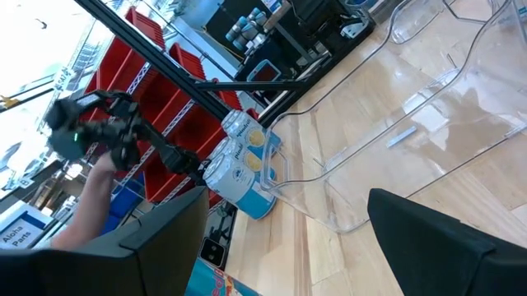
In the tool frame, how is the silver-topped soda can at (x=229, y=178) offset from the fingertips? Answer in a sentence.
Move 67 mm left, 137 mm down and 286 mm forward.
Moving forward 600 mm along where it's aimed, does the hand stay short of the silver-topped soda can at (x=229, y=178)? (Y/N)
N
